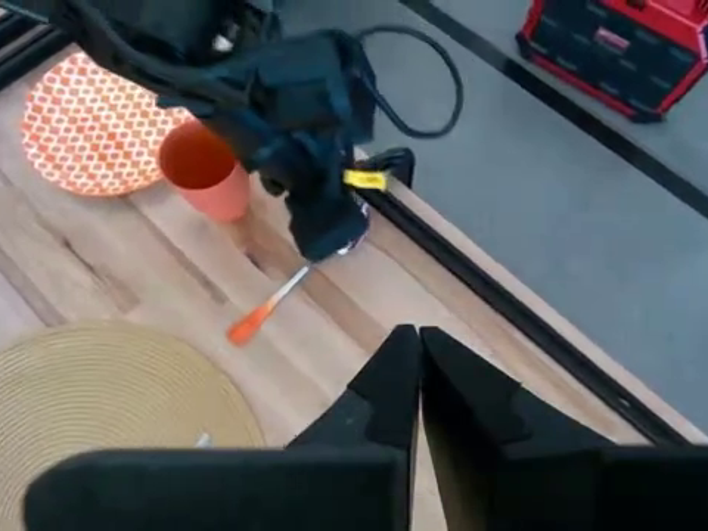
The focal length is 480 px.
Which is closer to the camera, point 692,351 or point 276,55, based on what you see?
point 276,55

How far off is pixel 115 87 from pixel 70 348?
0.316 m

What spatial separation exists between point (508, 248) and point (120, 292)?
114.1 cm

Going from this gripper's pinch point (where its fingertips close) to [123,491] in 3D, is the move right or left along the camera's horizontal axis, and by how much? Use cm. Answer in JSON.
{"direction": "left", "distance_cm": 3.3}

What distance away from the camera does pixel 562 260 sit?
1401 millimetres

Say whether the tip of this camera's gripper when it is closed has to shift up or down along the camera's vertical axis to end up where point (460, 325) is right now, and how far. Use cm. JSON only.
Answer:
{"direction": "down", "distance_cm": 4.4}

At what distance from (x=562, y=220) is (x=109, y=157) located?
1267 mm

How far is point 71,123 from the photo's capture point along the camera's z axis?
58.1 cm

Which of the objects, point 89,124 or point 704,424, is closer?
point 89,124

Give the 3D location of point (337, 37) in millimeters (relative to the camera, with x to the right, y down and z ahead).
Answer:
(-11, -146, 310)

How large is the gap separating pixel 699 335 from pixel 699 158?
59.1 centimetres

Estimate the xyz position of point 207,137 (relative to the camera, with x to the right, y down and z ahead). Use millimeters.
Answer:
(-145, -126, 485)

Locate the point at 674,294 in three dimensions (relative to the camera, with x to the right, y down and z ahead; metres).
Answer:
(0.941, 0.084, 1.361)

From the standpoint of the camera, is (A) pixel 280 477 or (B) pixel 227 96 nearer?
(A) pixel 280 477

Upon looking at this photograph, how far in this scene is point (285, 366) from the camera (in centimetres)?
49.4

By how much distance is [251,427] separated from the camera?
47.5cm

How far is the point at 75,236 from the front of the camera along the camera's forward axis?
544 mm

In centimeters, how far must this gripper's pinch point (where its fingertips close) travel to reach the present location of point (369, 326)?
40.0

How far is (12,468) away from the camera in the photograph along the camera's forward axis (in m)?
0.464

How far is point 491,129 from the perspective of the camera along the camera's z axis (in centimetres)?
154.8

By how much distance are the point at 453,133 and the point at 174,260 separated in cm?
121.2

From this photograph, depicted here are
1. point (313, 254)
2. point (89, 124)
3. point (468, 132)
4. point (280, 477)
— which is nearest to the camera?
point (280, 477)

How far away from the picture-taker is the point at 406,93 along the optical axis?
5.233 feet

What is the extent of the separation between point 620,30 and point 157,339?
4.753ft

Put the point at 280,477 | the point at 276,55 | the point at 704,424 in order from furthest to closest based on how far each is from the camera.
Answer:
1. the point at 704,424
2. the point at 276,55
3. the point at 280,477

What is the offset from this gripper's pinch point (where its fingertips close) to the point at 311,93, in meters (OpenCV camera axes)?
(-0.043, -0.132, 0.210)

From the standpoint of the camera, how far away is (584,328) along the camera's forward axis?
1.331 meters
